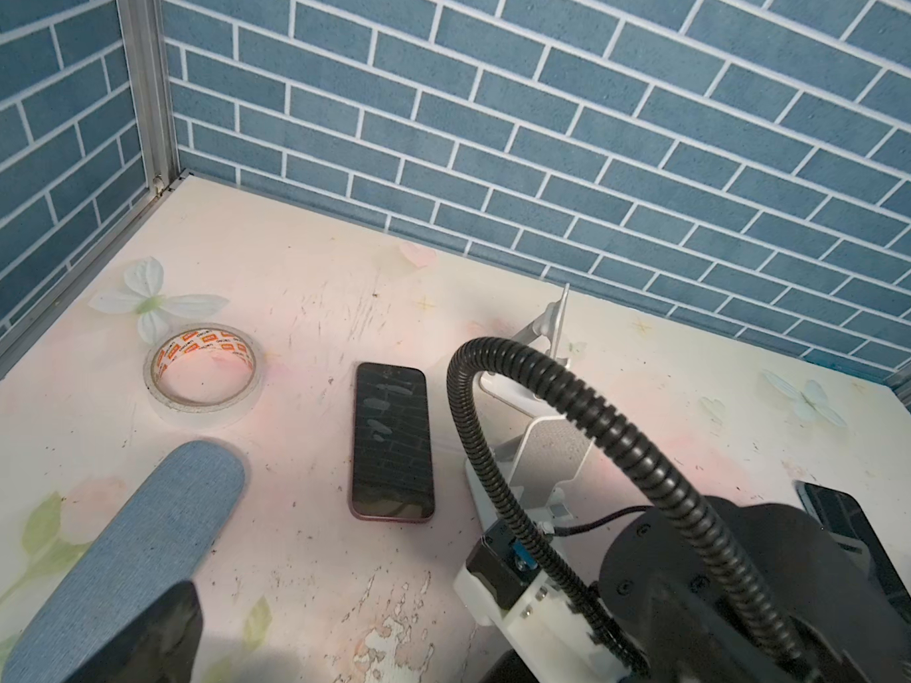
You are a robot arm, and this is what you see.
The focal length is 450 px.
The gripper's remaining advance to be level with the blue fabric case near [143, 545] is 13.9 centimetres.
Seen from the wrist camera, the blue fabric case near [143, 545] is offset from the fingertips by 17.0 centimetres to the left.
The tape roll near [204, 379] appears at a camera distance of 40.5 centimetres.
The sideways correction needed to align the end effector with the tape roll near [204, 379] is 18.8 centimetres to the left.
